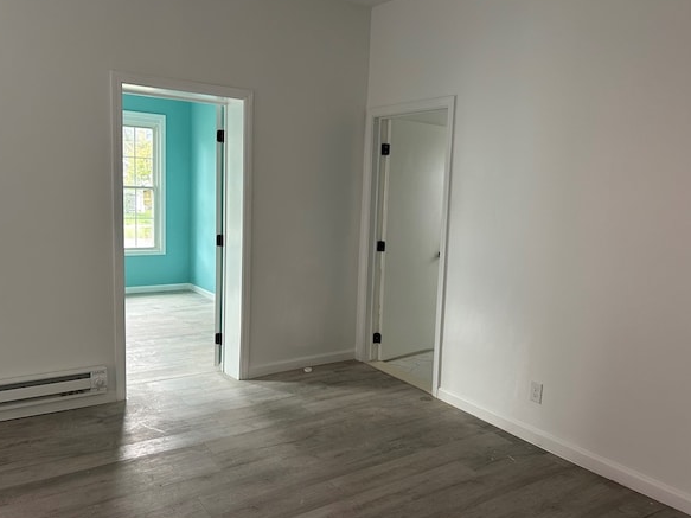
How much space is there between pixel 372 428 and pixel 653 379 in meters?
1.56

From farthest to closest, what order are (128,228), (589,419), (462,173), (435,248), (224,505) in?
(128,228), (435,248), (462,173), (589,419), (224,505)

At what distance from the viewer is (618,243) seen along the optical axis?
2857 mm

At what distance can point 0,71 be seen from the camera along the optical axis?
3.11 metres

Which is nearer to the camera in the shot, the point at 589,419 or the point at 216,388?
the point at 589,419

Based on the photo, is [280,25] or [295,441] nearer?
[295,441]

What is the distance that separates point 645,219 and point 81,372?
329 cm

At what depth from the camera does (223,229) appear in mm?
4317

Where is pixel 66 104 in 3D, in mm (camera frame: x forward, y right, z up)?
(3320, -1627, 900)

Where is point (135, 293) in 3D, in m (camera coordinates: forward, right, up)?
(7.22, -2.68, -0.44)

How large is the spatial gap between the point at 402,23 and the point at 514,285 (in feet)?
6.98

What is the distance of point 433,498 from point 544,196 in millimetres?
1737

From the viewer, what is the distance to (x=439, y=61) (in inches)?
153

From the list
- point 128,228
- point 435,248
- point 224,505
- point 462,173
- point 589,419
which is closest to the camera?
point 224,505

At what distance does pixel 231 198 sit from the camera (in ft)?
13.7

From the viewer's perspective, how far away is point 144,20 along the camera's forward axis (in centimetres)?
352

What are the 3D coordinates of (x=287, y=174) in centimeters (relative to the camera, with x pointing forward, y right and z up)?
(421, -43, 62)

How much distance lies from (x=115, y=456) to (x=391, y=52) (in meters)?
3.31

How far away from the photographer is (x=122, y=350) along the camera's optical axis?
366 cm

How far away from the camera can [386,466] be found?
2.96 m

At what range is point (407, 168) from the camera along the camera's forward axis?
15.3 ft

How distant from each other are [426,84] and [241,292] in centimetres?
198
